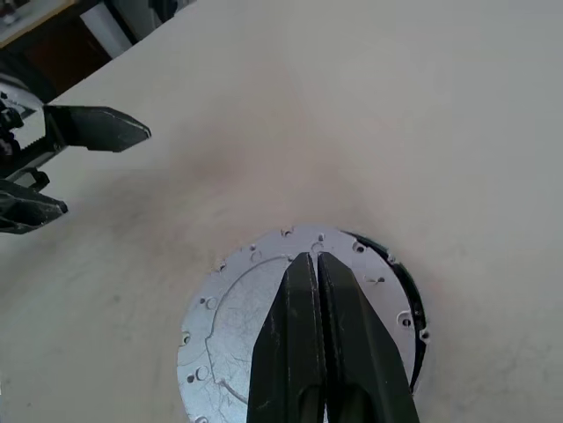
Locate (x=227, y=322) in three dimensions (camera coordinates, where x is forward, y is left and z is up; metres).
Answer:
(0.116, 0.017, -0.038)

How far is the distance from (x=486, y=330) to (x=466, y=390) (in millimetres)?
24

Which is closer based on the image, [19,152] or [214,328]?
[214,328]

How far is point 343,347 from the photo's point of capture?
0.212 ft

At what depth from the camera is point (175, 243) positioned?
225mm

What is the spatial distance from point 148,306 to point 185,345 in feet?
0.313

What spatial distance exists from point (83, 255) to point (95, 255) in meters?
0.012

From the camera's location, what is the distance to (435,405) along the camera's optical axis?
0.395ft

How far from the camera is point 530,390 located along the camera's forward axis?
116 mm

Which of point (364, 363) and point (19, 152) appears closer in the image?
point (364, 363)

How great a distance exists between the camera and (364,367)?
61 millimetres

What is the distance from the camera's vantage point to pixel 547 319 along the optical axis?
126mm

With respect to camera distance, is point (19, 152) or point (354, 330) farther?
point (19, 152)

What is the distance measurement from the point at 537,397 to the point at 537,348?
0.016 meters

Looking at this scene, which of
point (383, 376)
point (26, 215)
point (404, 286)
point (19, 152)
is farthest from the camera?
point (19, 152)

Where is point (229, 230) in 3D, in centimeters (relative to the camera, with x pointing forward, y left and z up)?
(21.4, 3.0, -1.3)

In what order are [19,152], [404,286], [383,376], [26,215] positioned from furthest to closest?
[19,152], [26,215], [404,286], [383,376]

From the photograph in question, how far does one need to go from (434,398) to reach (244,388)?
0.070 m

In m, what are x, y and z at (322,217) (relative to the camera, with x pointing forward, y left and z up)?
(0.192, -0.024, -0.004)

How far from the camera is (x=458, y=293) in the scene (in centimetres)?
14.0

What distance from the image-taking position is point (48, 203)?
15.3 centimetres

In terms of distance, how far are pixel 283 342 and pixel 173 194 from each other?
0.694 feet

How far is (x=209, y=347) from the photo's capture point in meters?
0.112
